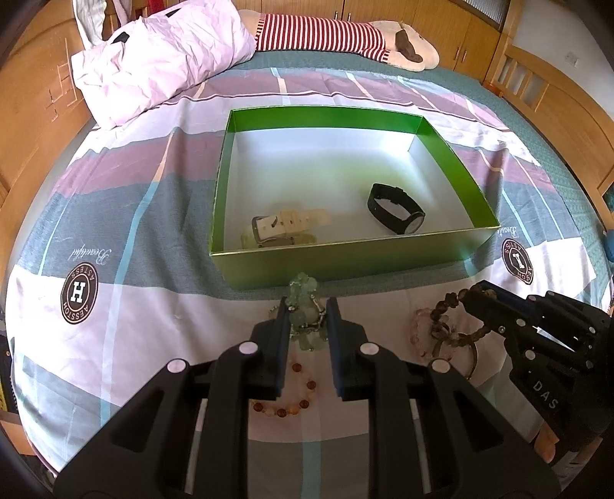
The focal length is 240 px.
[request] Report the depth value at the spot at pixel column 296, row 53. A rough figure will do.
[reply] The camera is 26 inches from the spot at pixel column 296, row 53.
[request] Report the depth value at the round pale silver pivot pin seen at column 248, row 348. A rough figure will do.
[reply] The camera is 3 inches from the round pale silver pivot pin seen at column 248, row 348.
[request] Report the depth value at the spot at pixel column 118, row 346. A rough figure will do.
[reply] The camera is 6 inches from the spot at pixel column 118, row 346.
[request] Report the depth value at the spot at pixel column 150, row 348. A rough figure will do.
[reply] The camera is 7 inches from the spot at pixel column 150, row 348.
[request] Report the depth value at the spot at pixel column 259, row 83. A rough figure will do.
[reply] The camera is 18 inches from the spot at pixel column 259, row 83.
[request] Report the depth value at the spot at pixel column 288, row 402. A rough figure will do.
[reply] The camera is 6 inches from the spot at pixel column 288, row 402.
